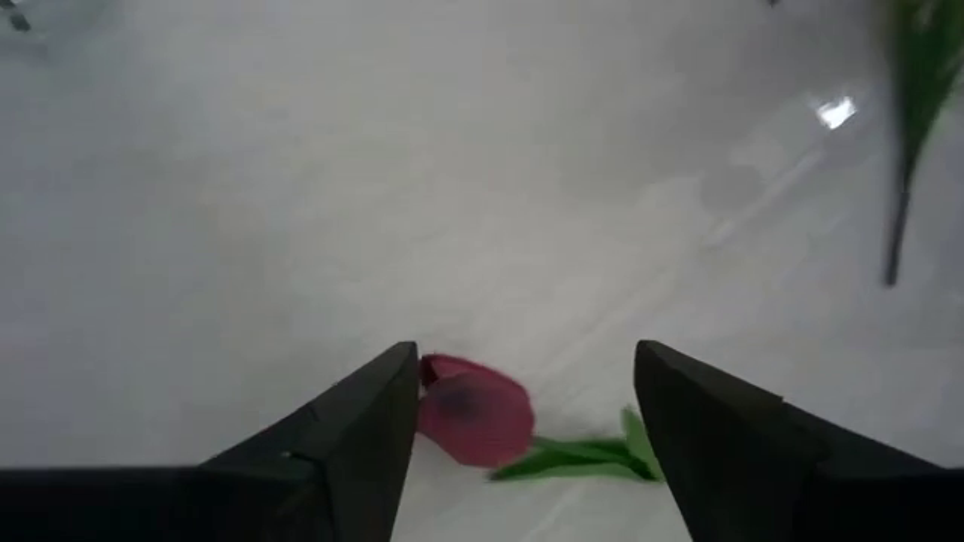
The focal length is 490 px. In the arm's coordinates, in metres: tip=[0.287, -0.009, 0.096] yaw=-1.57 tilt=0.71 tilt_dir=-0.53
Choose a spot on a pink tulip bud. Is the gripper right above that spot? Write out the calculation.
Pink tulip bud: pixel (475, 410)
Going straight down, the gripper lands at: (441, 373)
Gap right in the picture: about 0.011 m
Gap up in the picture: about -0.012 m
Picture right, in the arm's axes = (cos(yaw), sin(yaw)) = (cos(-1.57), sin(-1.57)) = (0.001, -1.000)
Picture up, in the arm's axes = (-sin(yaw), cos(yaw)) = (1.000, 0.001)
Move = gap right * picture right + gap up * picture up = 0.011 * (0.001, -1.000) + (-0.012) * (1.000, 0.001) = (-0.012, -0.011) m
Target = tip + move = (0.287, -0.009) + (-0.012, -0.011) = (0.275, -0.020) m
Distance to move = sqrt((-0.012)^2 + (-0.011)^2) = 0.016 m
Lined up (within 0.02 m)? 0.016 < 0.02, so yes
